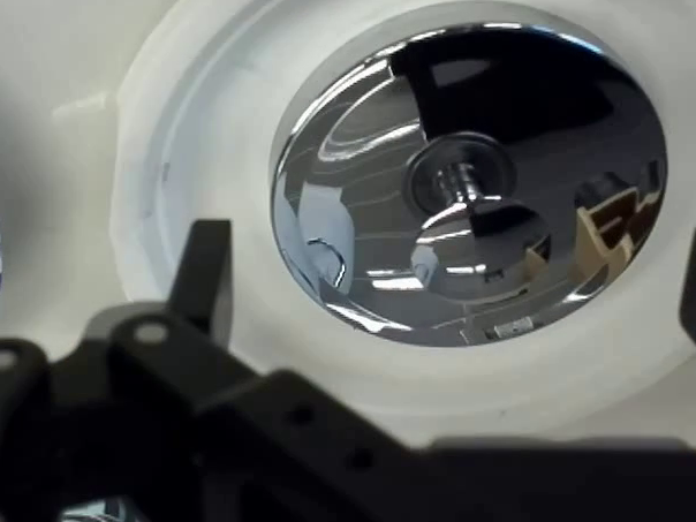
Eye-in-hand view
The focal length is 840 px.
[request] how wide would u say the chrome lid at pixel <471, 166> is
No need to be exact.
[reply] Close to 129 mm.
[request] How far is the chrome lid at pixel <471, 166> from me, looking through this camera? No need to be exact.
[reply] The camera is 278 mm from the chrome lid at pixel <471, 166>.
